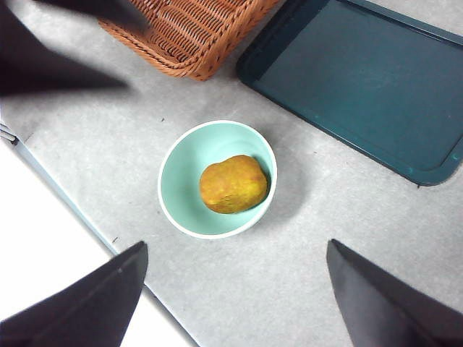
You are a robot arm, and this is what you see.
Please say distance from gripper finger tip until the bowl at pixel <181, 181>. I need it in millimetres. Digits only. 240
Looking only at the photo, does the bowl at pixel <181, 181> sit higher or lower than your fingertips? higher
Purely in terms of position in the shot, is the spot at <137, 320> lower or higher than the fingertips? lower
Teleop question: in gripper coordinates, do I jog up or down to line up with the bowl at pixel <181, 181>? down
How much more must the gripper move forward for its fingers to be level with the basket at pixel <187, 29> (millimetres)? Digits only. 387
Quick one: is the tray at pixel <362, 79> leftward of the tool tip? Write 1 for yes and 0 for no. 0
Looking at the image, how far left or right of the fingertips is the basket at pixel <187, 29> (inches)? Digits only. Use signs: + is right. -2.7
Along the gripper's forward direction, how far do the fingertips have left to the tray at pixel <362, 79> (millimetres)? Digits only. 270
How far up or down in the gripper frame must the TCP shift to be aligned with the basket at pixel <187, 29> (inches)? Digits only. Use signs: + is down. -3.7
